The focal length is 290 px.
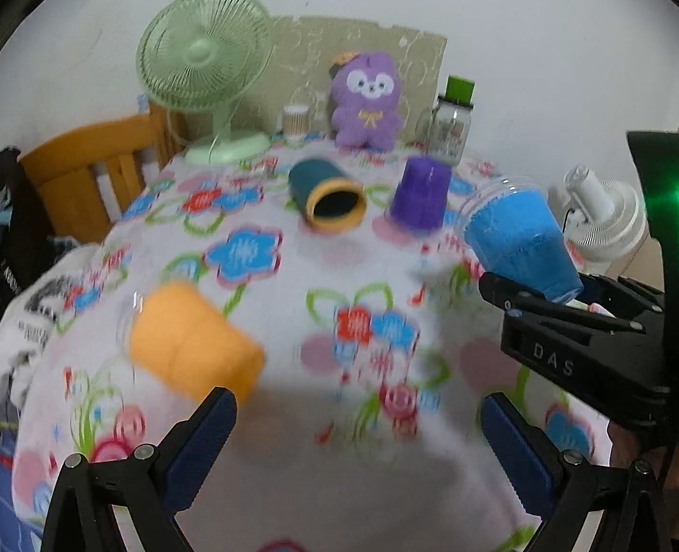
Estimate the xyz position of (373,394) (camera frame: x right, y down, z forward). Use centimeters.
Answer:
(2.3, 8.1, 18.9)

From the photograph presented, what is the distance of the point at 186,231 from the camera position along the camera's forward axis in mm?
314

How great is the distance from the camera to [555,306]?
111 mm

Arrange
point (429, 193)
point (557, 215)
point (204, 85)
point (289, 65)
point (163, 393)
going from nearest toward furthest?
1. point (163, 393)
2. point (429, 193)
3. point (204, 85)
4. point (289, 65)
5. point (557, 215)

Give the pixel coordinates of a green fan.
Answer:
(206, 68)

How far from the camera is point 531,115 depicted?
0.57 m

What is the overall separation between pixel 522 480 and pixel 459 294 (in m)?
0.22

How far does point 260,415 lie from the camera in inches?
6.76

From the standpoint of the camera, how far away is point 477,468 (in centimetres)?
14.7

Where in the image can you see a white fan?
(602, 216)

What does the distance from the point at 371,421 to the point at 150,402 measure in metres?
0.16

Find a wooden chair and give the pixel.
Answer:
(86, 173)

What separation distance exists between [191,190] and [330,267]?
0.27 metres

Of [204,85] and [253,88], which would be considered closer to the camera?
[204,85]

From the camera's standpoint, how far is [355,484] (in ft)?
0.47

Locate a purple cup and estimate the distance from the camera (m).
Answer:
(423, 194), 0.302 m

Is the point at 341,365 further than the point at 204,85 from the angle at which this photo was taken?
No

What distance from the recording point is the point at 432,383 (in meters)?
0.20

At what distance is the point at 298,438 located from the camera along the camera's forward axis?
0.16 m

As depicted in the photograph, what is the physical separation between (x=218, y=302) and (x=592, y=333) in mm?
261

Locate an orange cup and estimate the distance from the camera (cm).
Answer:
(191,340), 14.5 cm

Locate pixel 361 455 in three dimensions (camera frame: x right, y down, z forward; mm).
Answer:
(13, 110, 156)
